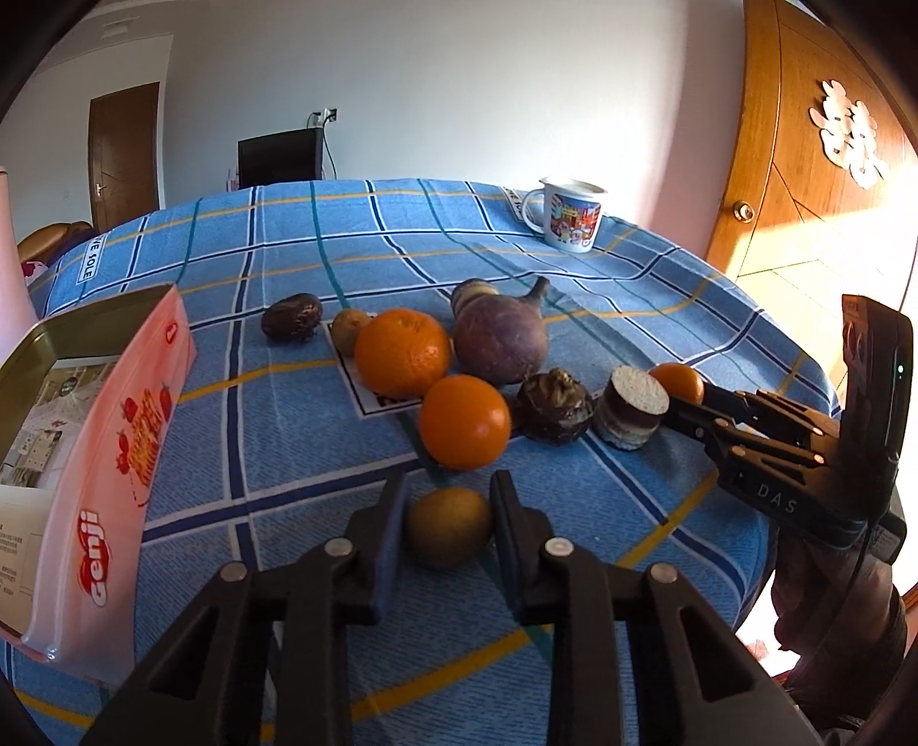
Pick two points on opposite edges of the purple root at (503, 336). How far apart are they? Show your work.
Actual size ≈ 4.5 cm
Opposite edges: (455, 351), (545, 325)
Size in pixels = sqrt((545 - 455)^2 + (351 - 325)^2) = 94 px
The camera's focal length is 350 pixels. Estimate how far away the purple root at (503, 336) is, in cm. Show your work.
Distance from the camera = focal length * actual size / size in pixels = 350 * 4.5 / 94 = 16.8 cm
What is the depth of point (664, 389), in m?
0.17
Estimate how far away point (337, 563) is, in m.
0.07
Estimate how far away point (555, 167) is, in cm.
98.4
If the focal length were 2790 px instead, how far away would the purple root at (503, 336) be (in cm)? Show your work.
Distance from the camera = focal length * actual size / size in pixels = 2790 * 4.5 / 94 = 133.6 cm
